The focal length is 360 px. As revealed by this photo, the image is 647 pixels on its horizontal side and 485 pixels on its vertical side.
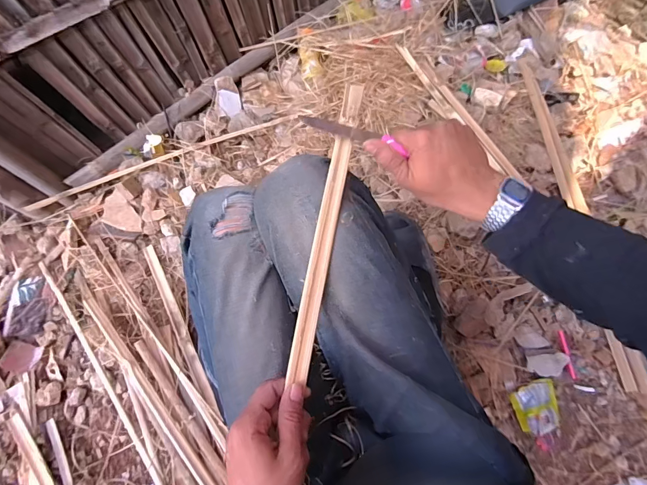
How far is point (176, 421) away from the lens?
2.489ft

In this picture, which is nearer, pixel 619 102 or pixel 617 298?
pixel 617 298

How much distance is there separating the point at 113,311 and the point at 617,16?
1.517 meters

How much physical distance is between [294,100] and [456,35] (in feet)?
1.593

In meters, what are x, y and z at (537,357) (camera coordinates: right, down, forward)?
(0.434, 0.231, 0.748)

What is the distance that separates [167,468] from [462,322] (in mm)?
656

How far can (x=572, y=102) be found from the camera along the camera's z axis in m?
0.923

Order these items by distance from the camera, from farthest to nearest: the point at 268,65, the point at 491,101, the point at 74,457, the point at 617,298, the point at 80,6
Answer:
1. the point at 268,65
2. the point at 491,101
3. the point at 74,457
4. the point at 80,6
5. the point at 617,298

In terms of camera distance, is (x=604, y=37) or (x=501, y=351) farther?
(x=604, y=37)

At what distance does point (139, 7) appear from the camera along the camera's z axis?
0.757 m

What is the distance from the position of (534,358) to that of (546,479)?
0.219 meters

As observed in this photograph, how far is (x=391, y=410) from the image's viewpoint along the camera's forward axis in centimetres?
41.0

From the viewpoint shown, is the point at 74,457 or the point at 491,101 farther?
the point at 491,101

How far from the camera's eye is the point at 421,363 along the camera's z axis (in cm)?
40.3

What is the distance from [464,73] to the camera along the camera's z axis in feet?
3.113

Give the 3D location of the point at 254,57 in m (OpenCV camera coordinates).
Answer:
(-0.191, -0.515, 0.987)

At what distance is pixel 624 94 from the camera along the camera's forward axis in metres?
0.914

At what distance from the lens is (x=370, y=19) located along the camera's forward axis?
977 mm

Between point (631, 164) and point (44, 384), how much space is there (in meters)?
1.426

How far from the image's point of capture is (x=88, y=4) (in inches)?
26.99

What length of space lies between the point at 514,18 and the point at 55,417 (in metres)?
1.506

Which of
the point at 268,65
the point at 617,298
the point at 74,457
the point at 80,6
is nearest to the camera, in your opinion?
the point at 617,298

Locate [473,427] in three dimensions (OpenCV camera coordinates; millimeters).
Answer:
(160, 196, 399)
